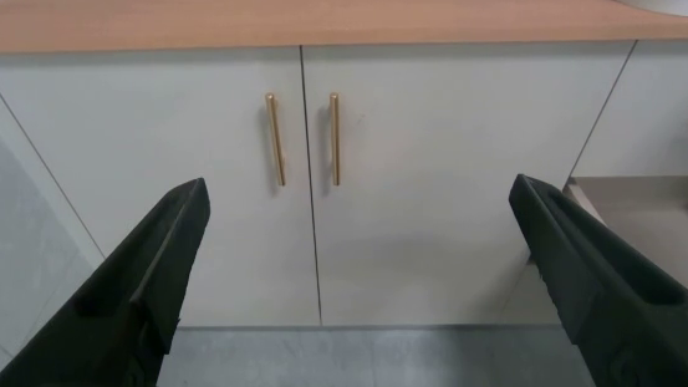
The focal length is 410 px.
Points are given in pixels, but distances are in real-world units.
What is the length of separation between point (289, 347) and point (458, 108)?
0.78 metres

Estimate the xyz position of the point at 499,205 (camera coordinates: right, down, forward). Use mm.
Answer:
(268, 22, 705)

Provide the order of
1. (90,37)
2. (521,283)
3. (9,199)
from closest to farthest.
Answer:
(90,37) < (9,199) < (521,283)

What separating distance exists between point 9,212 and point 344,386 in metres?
0.79

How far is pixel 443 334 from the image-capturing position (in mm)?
1083

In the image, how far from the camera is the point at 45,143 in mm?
584

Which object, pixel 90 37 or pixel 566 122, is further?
pixel 566 122

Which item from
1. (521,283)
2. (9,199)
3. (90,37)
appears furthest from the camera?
(521,283)

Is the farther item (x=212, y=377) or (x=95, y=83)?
(x=212, y=377)

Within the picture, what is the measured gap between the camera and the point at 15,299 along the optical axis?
0.60 meters

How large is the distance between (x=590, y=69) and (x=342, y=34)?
327 millimetres

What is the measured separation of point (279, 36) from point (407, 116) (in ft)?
0.67

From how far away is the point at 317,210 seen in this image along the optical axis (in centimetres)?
70.3

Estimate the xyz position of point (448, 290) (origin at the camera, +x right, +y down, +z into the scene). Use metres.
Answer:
(0.230, 0.214, 0.890)

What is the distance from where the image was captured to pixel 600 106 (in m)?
0.58

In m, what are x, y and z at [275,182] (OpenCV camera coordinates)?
(-0.110, -0.018, 0.654)

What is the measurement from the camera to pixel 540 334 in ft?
3.54

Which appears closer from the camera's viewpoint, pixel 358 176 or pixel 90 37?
pixel 90 37

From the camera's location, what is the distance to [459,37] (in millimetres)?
491

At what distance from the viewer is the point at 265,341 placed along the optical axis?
107.2cm

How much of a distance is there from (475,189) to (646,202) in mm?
451

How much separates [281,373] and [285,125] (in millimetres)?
708

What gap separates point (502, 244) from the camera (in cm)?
78.1
